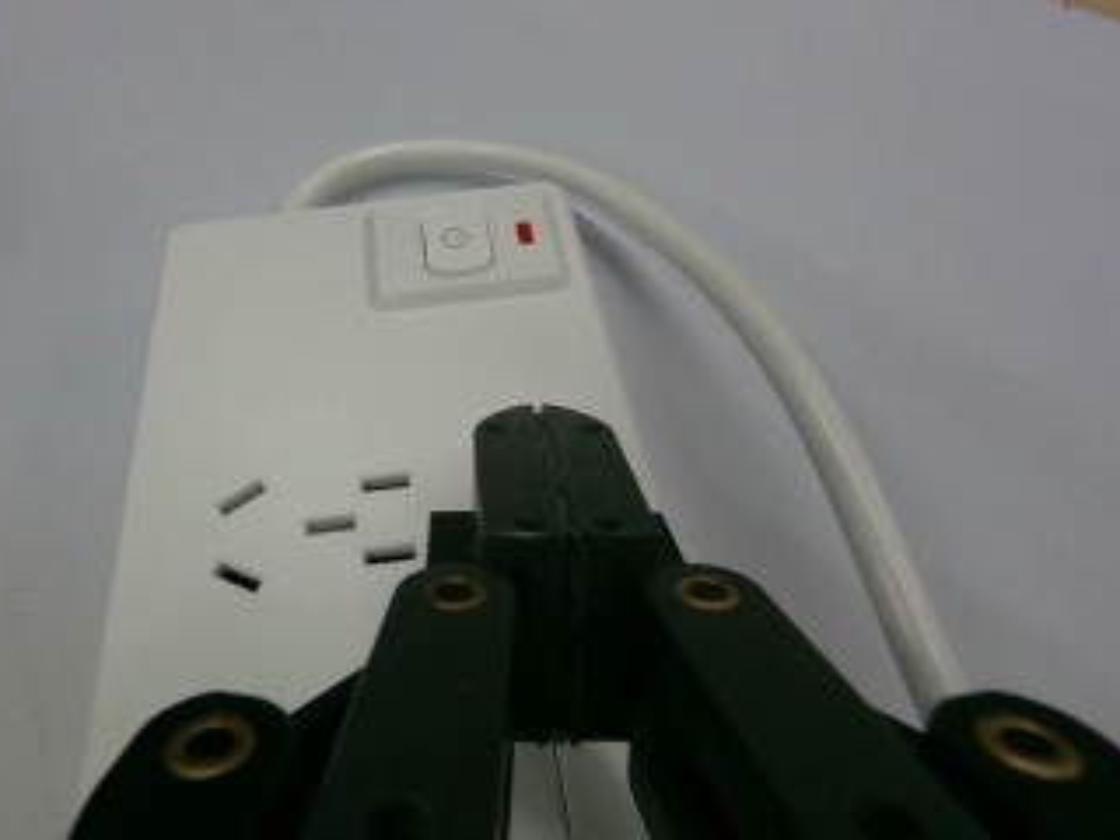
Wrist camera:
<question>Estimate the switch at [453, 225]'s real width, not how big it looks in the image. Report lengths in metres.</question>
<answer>0.012m</answer>
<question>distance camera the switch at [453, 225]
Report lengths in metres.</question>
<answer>0.151m</answer>
